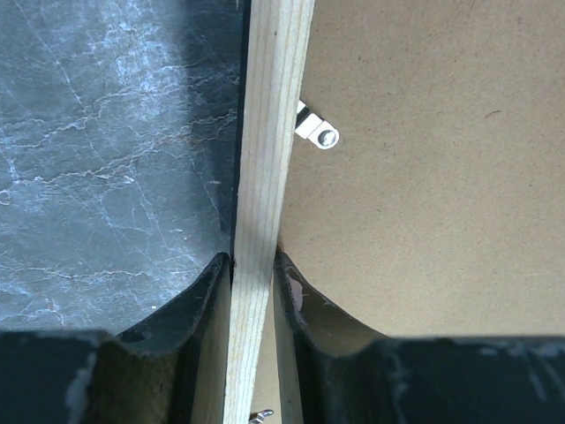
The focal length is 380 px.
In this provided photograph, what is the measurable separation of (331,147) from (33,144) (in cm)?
9.8

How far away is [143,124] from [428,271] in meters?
0.137

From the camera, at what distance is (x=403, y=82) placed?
12.1 cm

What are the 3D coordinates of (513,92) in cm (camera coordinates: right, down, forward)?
(7.4, -3.9, 12.8)

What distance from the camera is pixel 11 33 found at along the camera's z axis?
9.6 cm

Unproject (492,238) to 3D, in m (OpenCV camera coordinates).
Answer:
(0.090, 0.012, 0.170)

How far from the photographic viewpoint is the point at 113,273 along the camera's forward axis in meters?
0.157

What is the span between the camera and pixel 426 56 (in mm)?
116

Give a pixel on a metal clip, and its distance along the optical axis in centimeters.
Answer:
(317, 132), 12.6 centimeters

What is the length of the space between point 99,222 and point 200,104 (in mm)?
62

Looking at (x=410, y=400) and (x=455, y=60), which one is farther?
(x=455, y=60)

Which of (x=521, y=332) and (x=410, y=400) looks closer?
(x=410, y=400)

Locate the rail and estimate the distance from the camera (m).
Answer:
(274,132), 0.112 m

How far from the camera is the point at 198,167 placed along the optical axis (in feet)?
0.429

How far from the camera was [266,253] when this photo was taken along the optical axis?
0.137 metres

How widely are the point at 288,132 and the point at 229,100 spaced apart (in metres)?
0.022

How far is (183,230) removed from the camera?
148 mm

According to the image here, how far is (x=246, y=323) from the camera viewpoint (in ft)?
0.513

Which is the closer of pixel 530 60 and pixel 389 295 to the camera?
pixel 530 60
